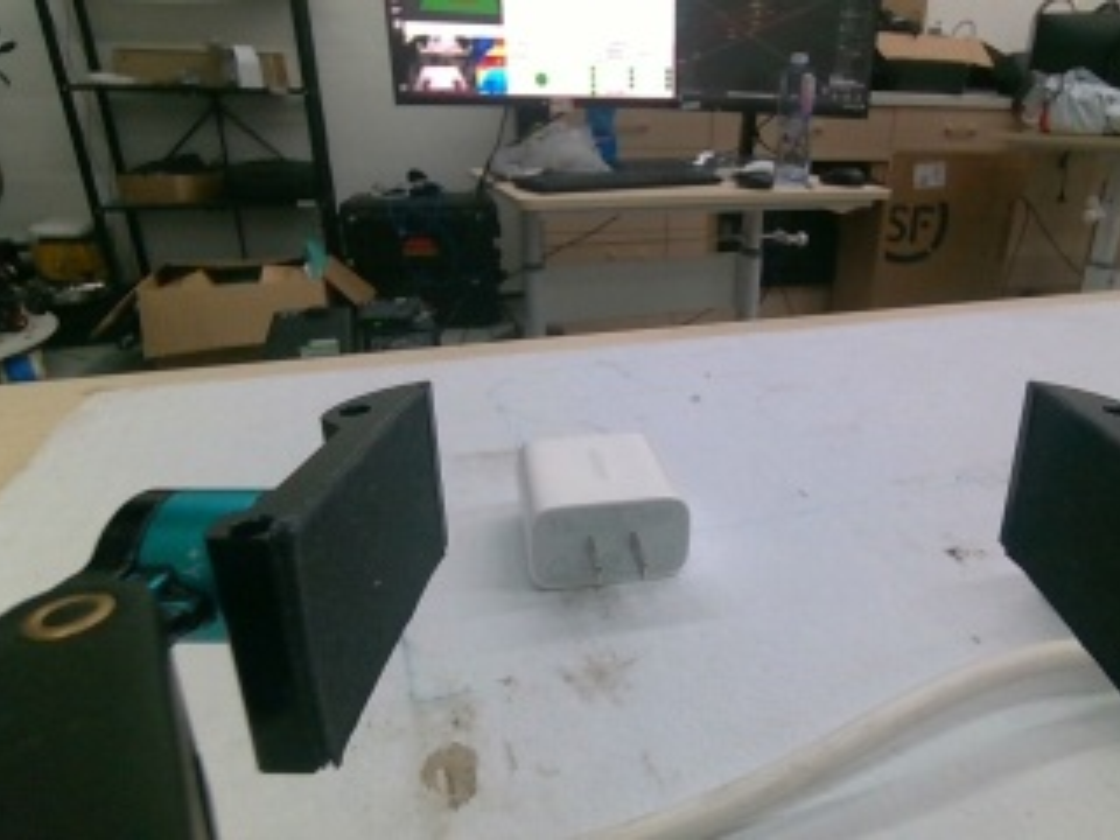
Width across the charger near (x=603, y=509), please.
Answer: ~4.7 centimetres.
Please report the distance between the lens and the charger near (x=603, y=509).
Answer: ~21.4 centimetres.
